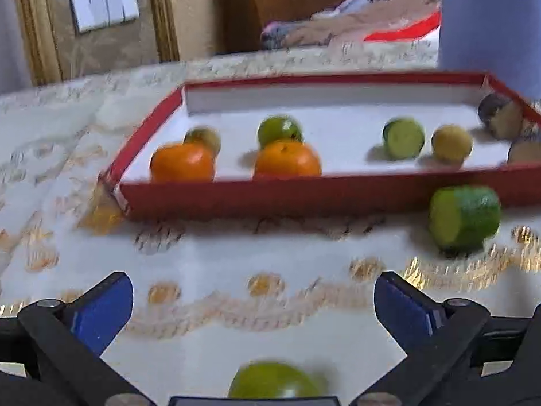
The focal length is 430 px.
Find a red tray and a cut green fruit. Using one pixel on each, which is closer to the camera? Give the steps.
Red tray: at (350, 192), depth ≈ 24.9 cm
Cut green fruit: at (403, 138), depth ≈ 30.3 cm
Depths: 24.9 < 30.3
Closer: red tray
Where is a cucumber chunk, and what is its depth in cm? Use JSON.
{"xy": [465, 216], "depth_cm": 20.9}
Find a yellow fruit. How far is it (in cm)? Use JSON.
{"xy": [452, 143], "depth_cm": 29.0}
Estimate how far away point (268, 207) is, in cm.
26.1
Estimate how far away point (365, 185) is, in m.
0.245
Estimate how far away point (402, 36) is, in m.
1.217
